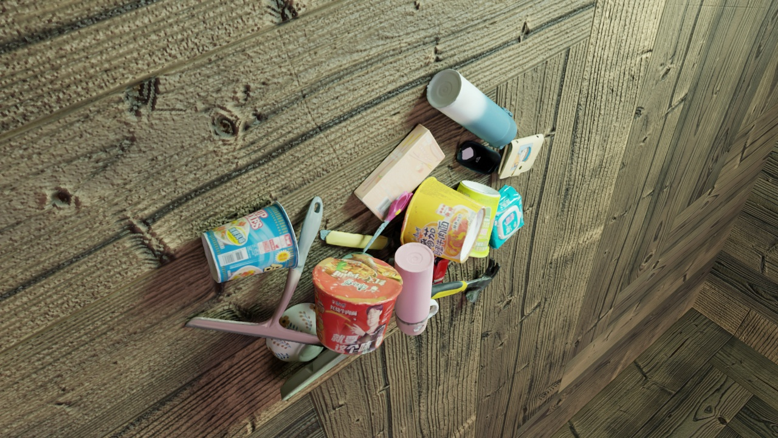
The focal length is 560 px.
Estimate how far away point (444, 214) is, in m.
0.922
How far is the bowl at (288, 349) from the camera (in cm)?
97.7
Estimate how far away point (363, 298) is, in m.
0.803
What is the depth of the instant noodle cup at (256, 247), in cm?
76.3
